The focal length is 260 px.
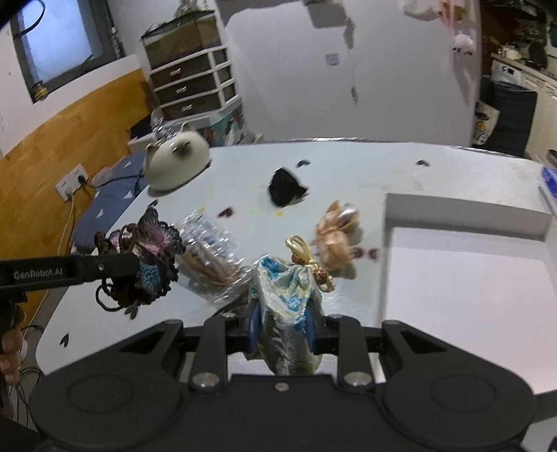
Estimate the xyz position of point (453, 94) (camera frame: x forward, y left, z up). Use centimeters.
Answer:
(82.9, -75.5, 65.4)

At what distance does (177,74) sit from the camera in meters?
0.878

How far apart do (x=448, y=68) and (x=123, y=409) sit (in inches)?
50.58

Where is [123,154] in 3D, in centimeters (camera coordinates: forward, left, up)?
(108.7, 82.4, 44.7)

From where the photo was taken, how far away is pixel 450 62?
2.377ft

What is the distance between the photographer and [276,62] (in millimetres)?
971

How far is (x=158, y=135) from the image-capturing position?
104.5 centimetres

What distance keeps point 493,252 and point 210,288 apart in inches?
16.09

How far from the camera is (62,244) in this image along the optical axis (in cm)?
78.9

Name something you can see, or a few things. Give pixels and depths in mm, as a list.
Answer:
- tan plush (334,236): 329 mm
- white box (463,285): 269 mm
- cream cat plush (178,163): 539 mm

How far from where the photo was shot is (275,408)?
4.7 centimetres

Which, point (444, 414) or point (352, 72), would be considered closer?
point (444, 414)

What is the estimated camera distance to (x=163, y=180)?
0.543 meters

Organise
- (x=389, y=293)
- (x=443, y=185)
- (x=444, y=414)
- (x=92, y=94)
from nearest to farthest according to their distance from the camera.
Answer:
(x=444, y=414)
(x=389, y=293)
(x=443, y=185)
(x=92, y=94)

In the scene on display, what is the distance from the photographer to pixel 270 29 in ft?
2.785

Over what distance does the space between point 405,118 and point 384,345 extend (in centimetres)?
121.8

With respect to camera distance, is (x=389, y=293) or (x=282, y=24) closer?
(x=389, y=293)

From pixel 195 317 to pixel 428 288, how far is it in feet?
0.990
